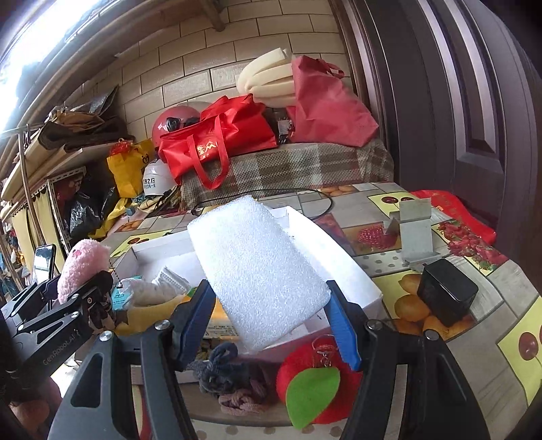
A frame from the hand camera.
The Euclidean distance from the white foam block at 257,271 to the red felt apple at 318,382 measures 7 cm.
The direct distance between the surface at 437,158 and the surface at 338,108 works out to 41 cm.
Given the surface at 156,210 and the red felt apple at 318,382, the farther one from the lens is the surface at 156,210.
